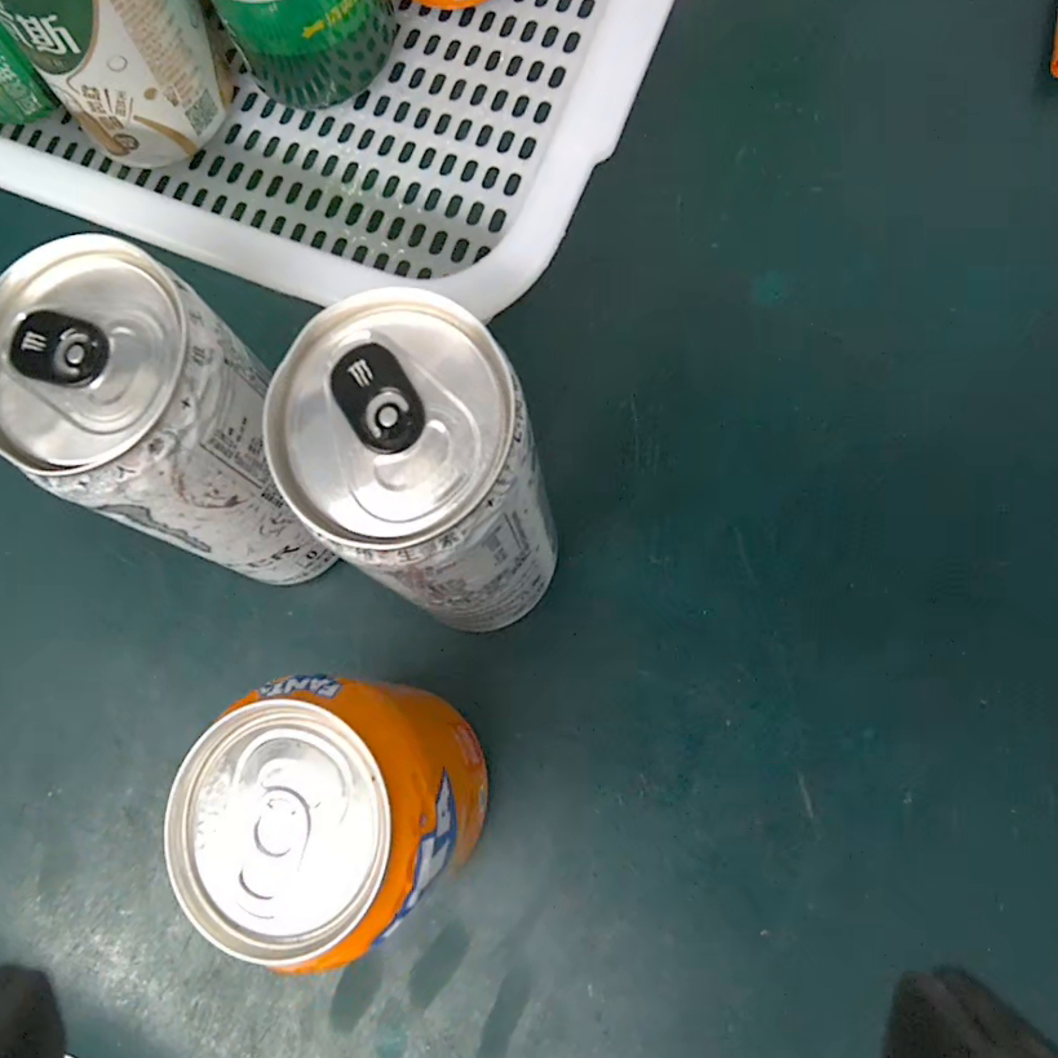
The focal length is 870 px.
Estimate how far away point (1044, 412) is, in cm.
31.1
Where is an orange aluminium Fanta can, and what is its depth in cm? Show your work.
Location: (331, 791)
Edge pixels: (226, 714), (411, 908)
Size in the image = √((411 − 226)² + (908 − 714)²) = 268 px
Actual size ≈ 6.1 cm
Depth = focal length × actual size ÷ size in the image = 870 × 6.1 ÷ 268 = 19.8 cm
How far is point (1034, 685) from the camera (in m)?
0.292
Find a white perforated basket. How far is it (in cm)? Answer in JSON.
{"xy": [434, 177], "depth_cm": 36.0}
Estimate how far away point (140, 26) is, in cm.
30.7
